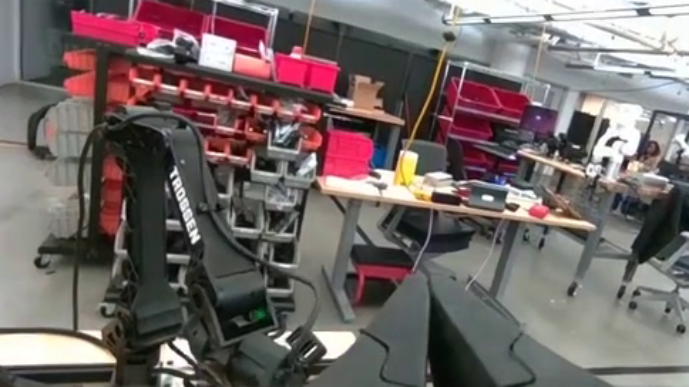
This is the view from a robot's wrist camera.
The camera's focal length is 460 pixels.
Along the viewing direction, how far away is the spot at pixel (575,333), in meters?
3.06 metres or so.
How far back is the spot at pixel (632,154) relative to the spot at pixel (272,96), as seen by the camera, in meters?
Just about 1.18 metres.
Which has the larger distance to the camera, the spot at pixel (340,181) or the spot at pixel (387,350)?
Probably the spot at pixel (340,181).
Range to the spot at pixel (80,111), in meters?
I'd estimate 2.45 metres.
Depth to the spot at pixel (73,41), please. (in meters)
2.37 metres.
